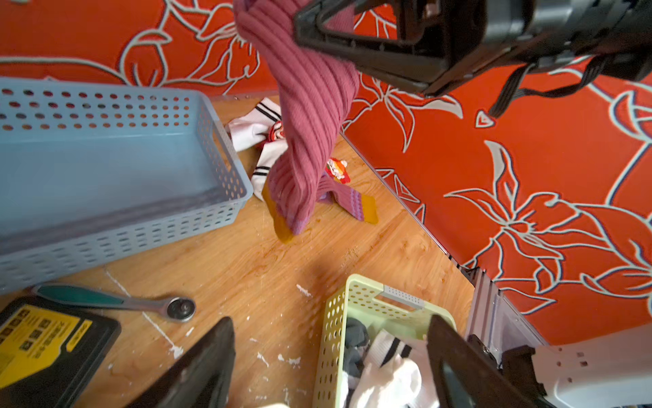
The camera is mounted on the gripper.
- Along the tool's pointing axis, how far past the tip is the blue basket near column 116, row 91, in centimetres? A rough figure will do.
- Approximately 28 cm.
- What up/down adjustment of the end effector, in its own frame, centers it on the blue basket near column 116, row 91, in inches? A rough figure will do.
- For the arm to point straight at the blue basket near column 116, row 91, its up/down shift in the tool frame is 3 in up.
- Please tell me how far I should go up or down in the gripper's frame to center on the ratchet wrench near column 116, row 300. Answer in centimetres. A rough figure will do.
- The up/down move of the end effector in its own frame that lines it up with the ratchet wrench near column 116, row 300 is 12 cm down.
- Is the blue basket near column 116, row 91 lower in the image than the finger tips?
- No.
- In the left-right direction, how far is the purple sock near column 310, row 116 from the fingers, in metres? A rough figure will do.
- Maybe 0.01 m to the left.
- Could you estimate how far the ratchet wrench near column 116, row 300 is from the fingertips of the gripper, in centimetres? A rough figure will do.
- My estimate: 29 cm.
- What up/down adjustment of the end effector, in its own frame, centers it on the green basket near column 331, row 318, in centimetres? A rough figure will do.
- For the arm to point straight at the green basket near column 331, row 318, its up/down shift in the tool frame is 21 cm down.
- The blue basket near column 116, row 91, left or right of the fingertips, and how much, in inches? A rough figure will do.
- For the blue basket near column 116, row 91: 12 in to the left.
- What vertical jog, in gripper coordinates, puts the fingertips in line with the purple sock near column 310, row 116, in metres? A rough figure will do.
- The up/down move of the end effector in its own frame that lines it up with the purple sock near column 310, row 116 is 0.07 m up.
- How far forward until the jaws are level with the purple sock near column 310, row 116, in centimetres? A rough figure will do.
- 9 cm ahead.
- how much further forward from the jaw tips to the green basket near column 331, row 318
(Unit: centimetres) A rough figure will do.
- 16 cm.
